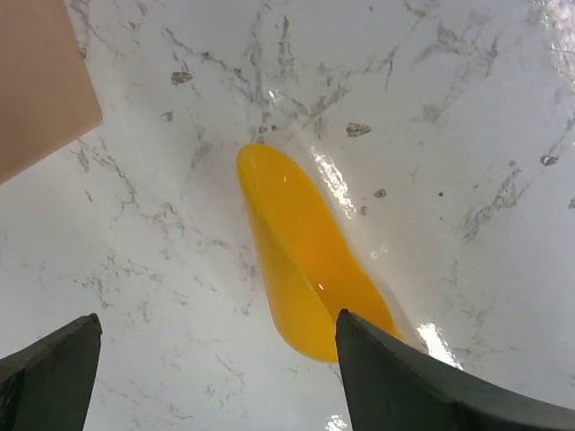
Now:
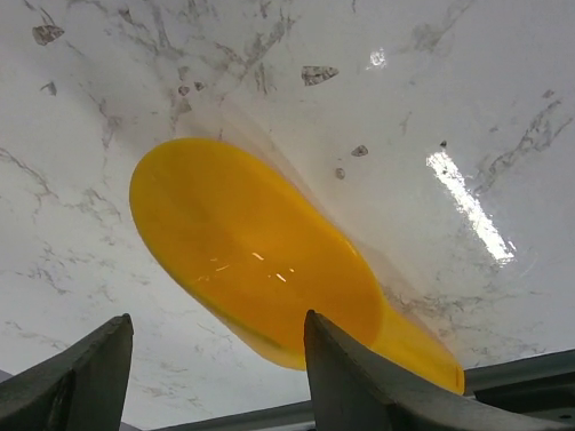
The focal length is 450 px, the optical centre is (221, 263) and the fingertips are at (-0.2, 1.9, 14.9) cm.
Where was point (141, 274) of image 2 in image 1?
[182, 293]
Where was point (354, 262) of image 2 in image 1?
[372, 291]
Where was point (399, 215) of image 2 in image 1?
[405, 254]
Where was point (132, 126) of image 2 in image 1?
[217, 152]
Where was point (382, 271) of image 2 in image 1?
[392, 307]
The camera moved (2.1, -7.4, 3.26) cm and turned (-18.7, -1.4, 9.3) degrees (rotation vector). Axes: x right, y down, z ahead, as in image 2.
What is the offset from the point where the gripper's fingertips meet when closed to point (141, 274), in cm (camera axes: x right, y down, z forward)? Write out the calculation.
Same point in image 1: (182, 293)
Lens distortion: small
Corrected for the turn = (182, 293) rotated by (18.7, 1.4, -9.3) degrees = (185, 149)
Disparity in y = 149 - 274 = -125 px
Pixels from centre = 149 - 263 = -114 px
Depth = (focal length × move down - pixels from centre × move ahead) / disparity = (450 × (-7.4) - (-114) × 3.26) / (-125) = (-3330 - (-371.64)) / (-125) = -2958.36 / (-125) = 23.7 cm
Right of the camera = (x - centre x) × depth / focal length = (141 - 221) × 23.7 / 450 = -4.2 cm
Down from the camera = (y - centre y) × depth / focal length = (274 - 263) × 23.7 / 450 = 0.6 cm
Offset = (right, down, depth) - fingertips = (-4.2, 0.6, 23.7) - (-0.2, 1.9, 14.9) = (-4.0, -1.3, 8.8) cm
Would closing now pinch that exact spot? no
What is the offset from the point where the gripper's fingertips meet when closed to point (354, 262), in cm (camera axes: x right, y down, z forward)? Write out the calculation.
Same point in image 1: (372, 291)
Lens distortion: small
Corrected for the turn = (372, 291) rotated by (18.7, 1.4, -9.3) degrees = (382, 114)
Disparity in y = 114 - 262 = -148 px
Pixels from centre = 114 - 263 = -149 px
Depth = (focal length × move down - pixels from centre × move ahead) / disparity = (450 × (-7.4) - (-149) × 3.26) / (-148) = (-3330 - (-485.74)) / (-148) = -2844.26 / (-148) = 19.2 cm
Right of the camera = (x - centre x) × depth / focal length = (354 - 221) × 19.2 / 450 = 5.7 cm
Down from the camera = (y - centre y) × depth / focal length = (262 - 263) × 19.2 / 450 = 0.0 cm
Offset = (right, down, depth) - fingertips = (5.7, 0.0, 19.2) - (-0.2, 1.9, 14.9) = (5.9, -1.9, 4.3) cm
Would closing now pinch that exact spot? no
